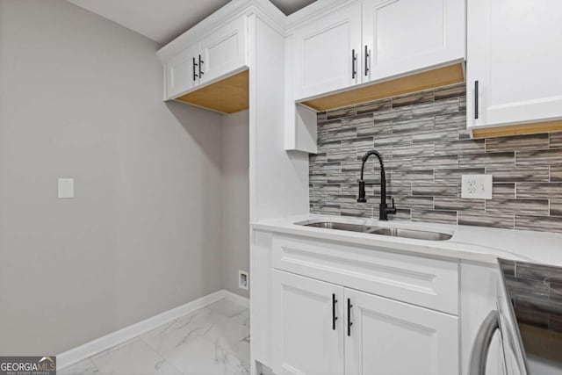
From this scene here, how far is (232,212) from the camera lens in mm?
2590

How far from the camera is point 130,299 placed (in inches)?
77.9

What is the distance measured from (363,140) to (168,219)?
170cm

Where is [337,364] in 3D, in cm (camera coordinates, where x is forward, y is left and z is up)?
(122, -26, -83)

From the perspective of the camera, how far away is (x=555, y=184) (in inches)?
47.1

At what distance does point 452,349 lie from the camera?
94 centimetres

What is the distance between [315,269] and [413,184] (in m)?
0.80

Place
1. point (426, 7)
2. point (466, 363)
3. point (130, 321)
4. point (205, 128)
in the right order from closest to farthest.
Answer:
point (466, 363), point (426, 7), point (130, 321), point (205, 128)

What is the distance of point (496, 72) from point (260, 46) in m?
1.20

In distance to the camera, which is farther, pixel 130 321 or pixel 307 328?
pixel 130 321

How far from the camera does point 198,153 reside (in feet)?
8.02

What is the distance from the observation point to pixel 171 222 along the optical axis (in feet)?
7.37

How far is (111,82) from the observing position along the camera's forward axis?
187 centimetres

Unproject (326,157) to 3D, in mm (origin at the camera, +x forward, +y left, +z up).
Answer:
(1937, -336, 222)

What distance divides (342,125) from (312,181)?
0.47 m

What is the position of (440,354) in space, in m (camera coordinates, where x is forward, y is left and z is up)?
(0.96, -0.59, -0.62)

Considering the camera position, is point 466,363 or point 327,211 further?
point 327,211

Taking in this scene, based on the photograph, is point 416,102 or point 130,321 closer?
point 416,102

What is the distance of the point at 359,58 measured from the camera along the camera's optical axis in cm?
142

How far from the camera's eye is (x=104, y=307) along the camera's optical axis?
72.7 inches

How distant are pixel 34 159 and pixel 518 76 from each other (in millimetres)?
2489

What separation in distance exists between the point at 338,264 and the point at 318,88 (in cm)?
103

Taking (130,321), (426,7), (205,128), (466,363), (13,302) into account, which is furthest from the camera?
(205,128)
